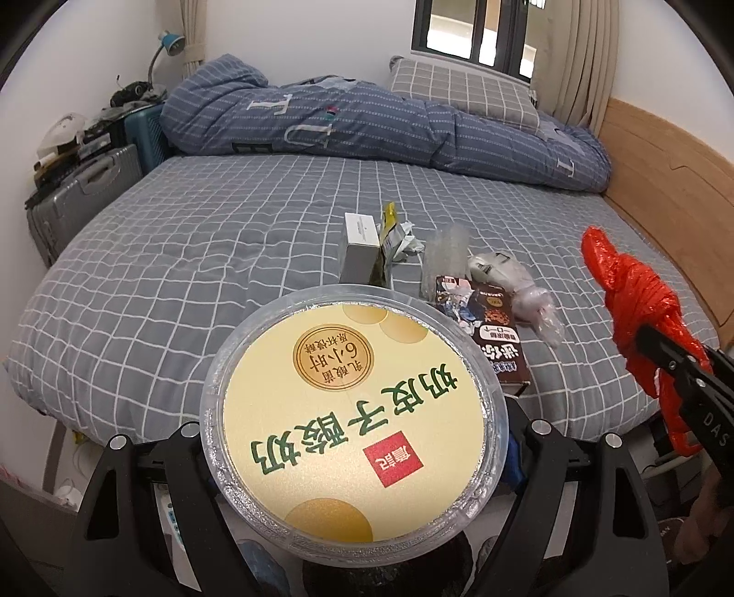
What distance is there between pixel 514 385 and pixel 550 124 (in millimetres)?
1276

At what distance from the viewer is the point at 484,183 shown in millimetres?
814

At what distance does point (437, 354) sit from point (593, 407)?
35.4 centimetres

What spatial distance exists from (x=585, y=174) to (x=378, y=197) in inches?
39.68

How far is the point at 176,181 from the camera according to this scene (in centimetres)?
64.3

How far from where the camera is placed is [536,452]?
0.07 meters

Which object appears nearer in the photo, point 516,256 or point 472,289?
point 472,289

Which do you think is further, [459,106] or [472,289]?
[459,106]

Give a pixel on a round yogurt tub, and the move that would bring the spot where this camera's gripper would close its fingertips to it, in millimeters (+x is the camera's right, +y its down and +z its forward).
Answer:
[353,413], offset (-3, -5, -61)

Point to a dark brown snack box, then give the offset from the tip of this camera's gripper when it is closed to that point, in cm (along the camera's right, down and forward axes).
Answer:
[498,340], offset (13.1, 0.3, 12.2)

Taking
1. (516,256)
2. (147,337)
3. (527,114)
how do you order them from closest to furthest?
(147,337) < (516,256) < (527,114)

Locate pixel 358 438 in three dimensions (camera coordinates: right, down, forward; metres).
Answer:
(-0.001, 0.035, 0.066)

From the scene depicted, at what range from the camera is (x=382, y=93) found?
733 millimetres

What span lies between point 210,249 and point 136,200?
1.472 feet

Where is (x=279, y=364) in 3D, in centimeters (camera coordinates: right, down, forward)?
(-2.4, 1.8, 7.6)

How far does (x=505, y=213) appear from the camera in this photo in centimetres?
64.5

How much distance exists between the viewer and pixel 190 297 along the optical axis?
12.65 inches

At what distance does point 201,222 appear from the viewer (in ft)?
1.52

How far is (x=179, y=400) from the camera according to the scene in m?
0.23
